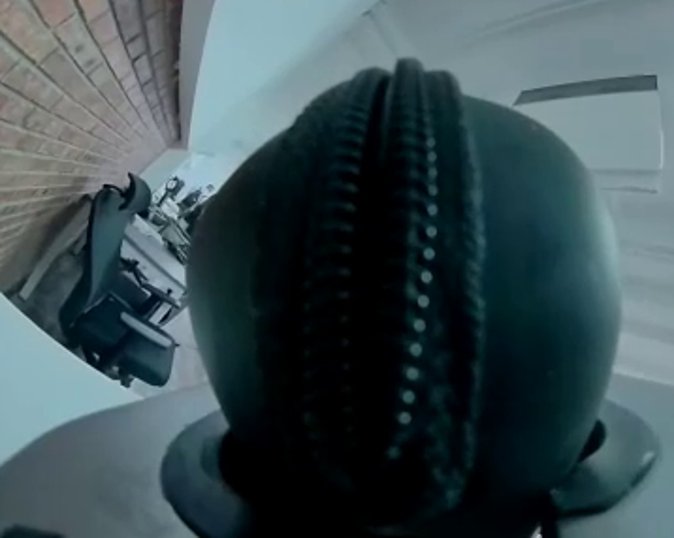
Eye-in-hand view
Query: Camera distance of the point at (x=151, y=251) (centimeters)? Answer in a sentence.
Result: Measured from the camera, the point at (x=151, y=251) is 168.8 cm away.
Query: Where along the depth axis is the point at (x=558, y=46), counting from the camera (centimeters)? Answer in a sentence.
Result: The camera sees the point at (x=558, y=46) at a depth of 106.5 cm.
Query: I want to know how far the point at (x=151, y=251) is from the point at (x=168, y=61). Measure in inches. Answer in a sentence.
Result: In the real scene, the point at (x=151, y=251) and the point at (x=168, y=61) are separated by 47.8 in, point to point.
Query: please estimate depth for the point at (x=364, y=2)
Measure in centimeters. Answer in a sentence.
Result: The point at (x=364, y=2) has a depth from the camera of 112.0 cm.
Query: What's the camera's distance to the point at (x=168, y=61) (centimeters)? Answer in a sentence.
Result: Seen from the camera, the point at (x=168, y=61) lies at a depth of 75.9 cm.
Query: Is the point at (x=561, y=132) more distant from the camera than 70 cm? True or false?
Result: True
